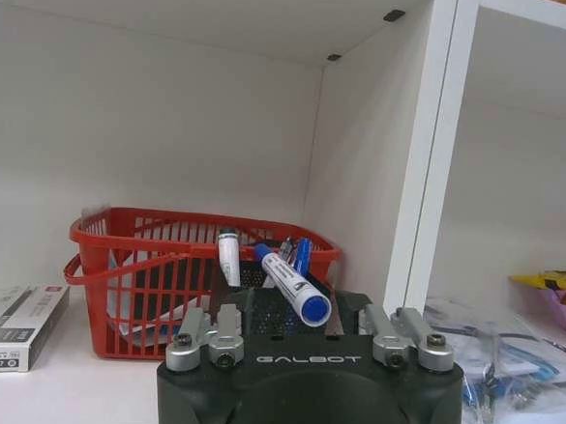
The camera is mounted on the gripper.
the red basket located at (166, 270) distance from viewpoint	31.4 cm
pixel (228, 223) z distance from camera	48.8 cm
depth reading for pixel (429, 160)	29.0 cm
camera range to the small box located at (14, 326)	31.8 cm
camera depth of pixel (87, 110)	43.9 cm
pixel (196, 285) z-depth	32.1 cm
